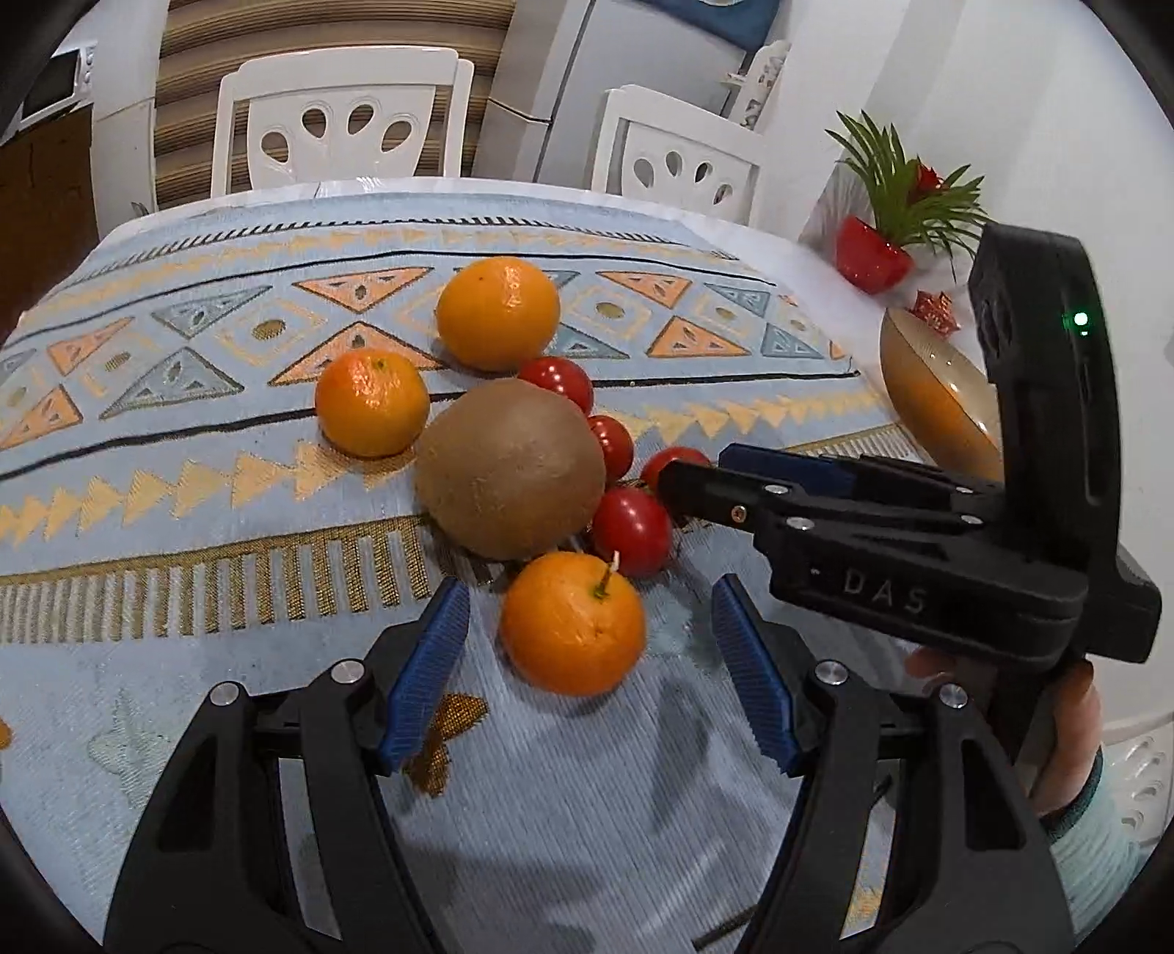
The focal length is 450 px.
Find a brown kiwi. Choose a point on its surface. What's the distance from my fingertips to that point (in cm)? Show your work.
Where the fingertips would meet: at (585, 588), depth ≈ 13.1 cm
Brown kiwi: at (511, 478), depth ≈ 12.2 cm
Ahead = object depth - fingertip depth = 12.2 - 13.1 = -0.9 cm
Right of the fingertips ≈ -2.0 cm
Down from the fingertips ≈ -3.2 cm
Straight-line distance = sqrt(ahead^2 + right^2 + down^2) = sqrt((-0.9)^2 + (-2.0)^2 + (-3.2)^2) = 3.9 cm
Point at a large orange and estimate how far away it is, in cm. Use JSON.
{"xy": [499, 306], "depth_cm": 18.2}
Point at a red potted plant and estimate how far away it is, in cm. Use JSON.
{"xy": [919, 207], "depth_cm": 51.9}
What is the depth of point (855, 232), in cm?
62.1
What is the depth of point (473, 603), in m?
0.137
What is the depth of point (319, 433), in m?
0.157
